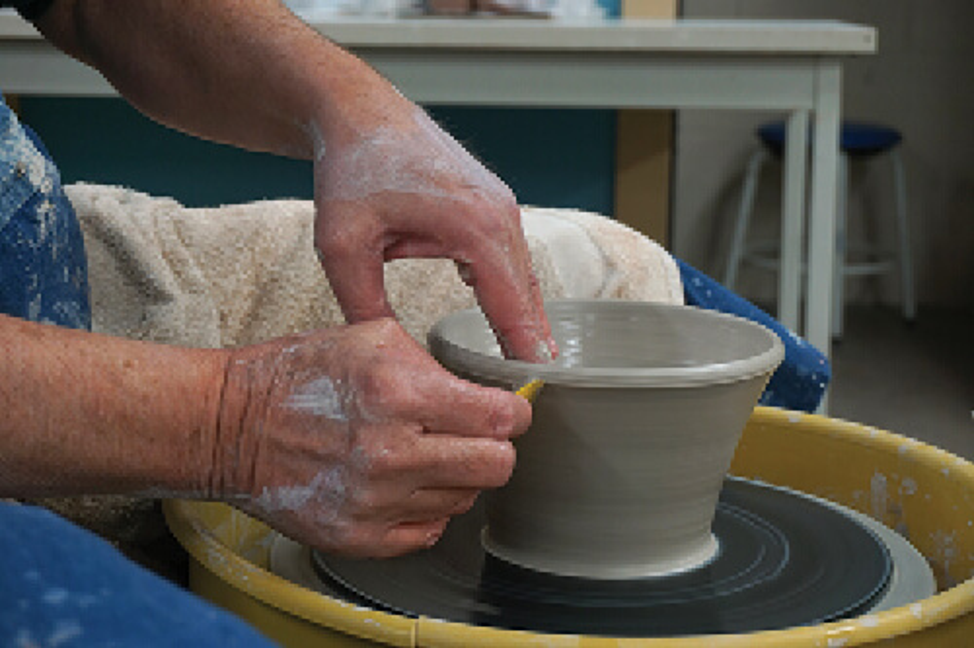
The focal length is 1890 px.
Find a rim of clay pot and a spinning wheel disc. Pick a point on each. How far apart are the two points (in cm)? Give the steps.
Rim of clay pot: at (719, 327), depth ≈ 104.4 cm
Spinning wheel disc: at (702, 600), depth ≈ 95.0 cm
Gap in the image plane ≈ 13.8 cm
Depth gap = 104.4 − 95.0 = 9.4 cm
Total distance = √(gap in the image plane² + depth gap²) = √(13.8² + 9.4²) = 16.7 cm
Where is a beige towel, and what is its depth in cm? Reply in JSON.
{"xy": [293, 296], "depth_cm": 122.7}
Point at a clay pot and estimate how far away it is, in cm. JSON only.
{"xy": [616, 432], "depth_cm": 94.1}
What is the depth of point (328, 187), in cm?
98.6
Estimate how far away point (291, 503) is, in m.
0.871
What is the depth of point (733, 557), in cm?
100.0
